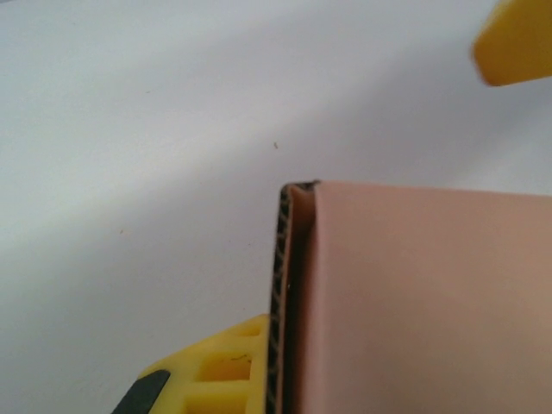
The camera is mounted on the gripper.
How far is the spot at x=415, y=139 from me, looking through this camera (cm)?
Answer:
20.5 centimetres
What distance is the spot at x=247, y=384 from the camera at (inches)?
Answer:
2.3 inches
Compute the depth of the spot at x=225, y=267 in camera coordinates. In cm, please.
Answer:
15.0 centimetres
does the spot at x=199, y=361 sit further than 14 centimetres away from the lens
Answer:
Nope
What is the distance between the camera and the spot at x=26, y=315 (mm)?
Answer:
136 millimetres
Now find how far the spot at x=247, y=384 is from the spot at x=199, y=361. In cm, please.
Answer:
1.3 centimetres
